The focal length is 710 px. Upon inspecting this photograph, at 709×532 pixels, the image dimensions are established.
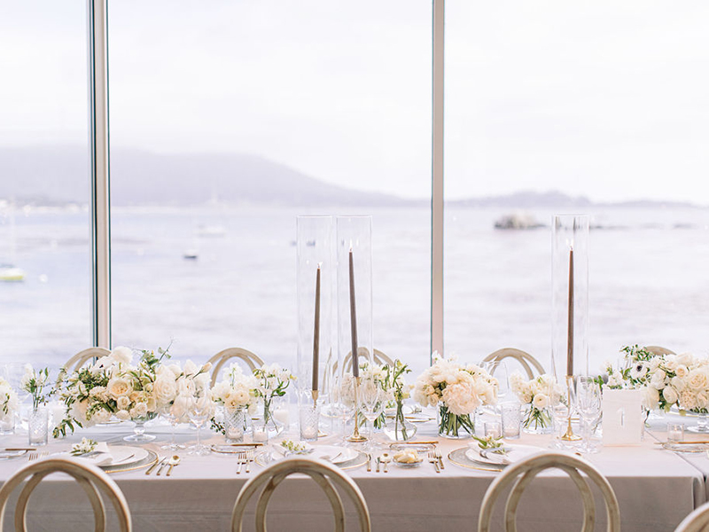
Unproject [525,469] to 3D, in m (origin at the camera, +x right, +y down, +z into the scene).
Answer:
(0.35, 0.41, 1.43)

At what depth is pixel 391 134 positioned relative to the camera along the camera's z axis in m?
11.2

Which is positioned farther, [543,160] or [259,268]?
[259,268]

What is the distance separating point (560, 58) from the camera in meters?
11.9

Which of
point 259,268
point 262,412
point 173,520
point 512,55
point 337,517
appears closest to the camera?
point 337,517

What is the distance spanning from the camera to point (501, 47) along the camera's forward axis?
11.6m

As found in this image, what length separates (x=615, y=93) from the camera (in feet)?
38.3

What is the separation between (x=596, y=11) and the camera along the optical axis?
38.7 ft

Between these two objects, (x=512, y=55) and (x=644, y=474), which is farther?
(x=512, y=55)

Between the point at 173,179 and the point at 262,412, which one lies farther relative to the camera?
the point at 173,179

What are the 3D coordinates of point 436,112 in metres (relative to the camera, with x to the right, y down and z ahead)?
(0.44, -0.82, 3.77)

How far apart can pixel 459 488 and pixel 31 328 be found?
1298 cm

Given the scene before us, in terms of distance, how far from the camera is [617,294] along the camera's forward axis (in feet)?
44.2

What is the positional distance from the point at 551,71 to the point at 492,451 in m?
11.0

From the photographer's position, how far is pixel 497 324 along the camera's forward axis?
45.4 ft

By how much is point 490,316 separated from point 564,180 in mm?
3329

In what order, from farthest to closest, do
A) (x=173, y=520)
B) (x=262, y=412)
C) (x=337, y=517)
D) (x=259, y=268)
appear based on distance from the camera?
(x=259, y=268) > (x=262, y=412) > (x=173, y=520) > (x=337, y=517)

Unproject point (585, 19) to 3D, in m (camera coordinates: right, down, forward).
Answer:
(4.04, -4.32, 12.37)

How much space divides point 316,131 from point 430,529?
10.4 m

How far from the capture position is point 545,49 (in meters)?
12.0

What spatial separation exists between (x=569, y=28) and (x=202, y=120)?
6.69m

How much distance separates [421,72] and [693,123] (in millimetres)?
4539

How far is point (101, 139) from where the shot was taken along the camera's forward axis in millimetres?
3879
